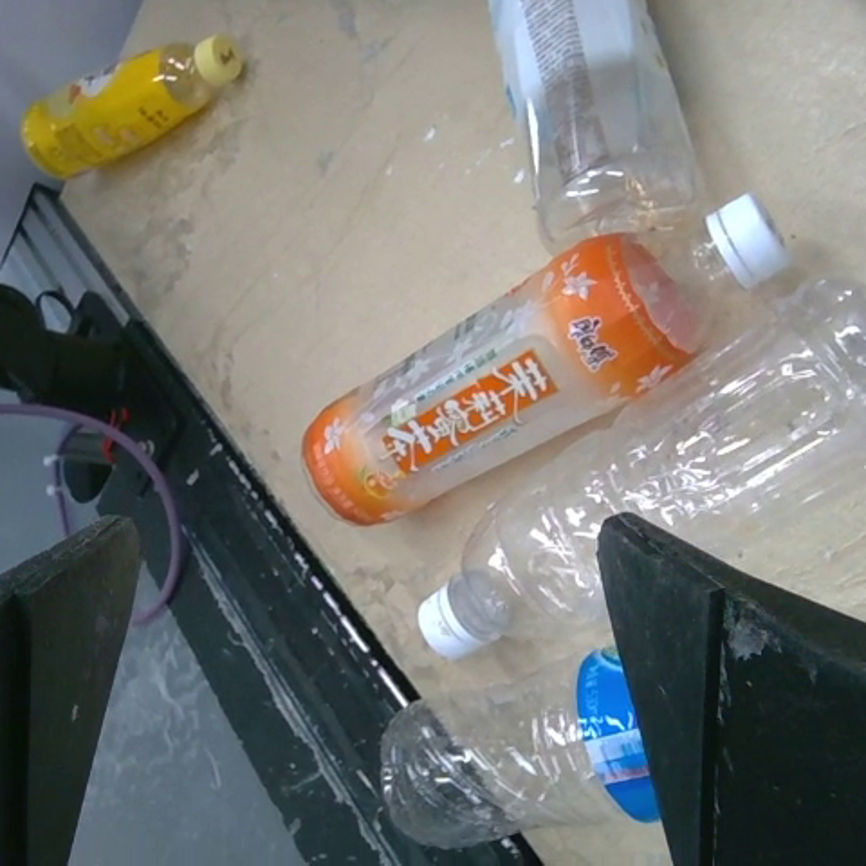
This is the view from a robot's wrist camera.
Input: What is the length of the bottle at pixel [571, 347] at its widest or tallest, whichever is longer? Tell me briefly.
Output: Around 0.213m, longest side.
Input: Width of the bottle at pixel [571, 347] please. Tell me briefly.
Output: 0.059m wide.
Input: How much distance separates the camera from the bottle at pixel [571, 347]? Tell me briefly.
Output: 0.286m, roughly.
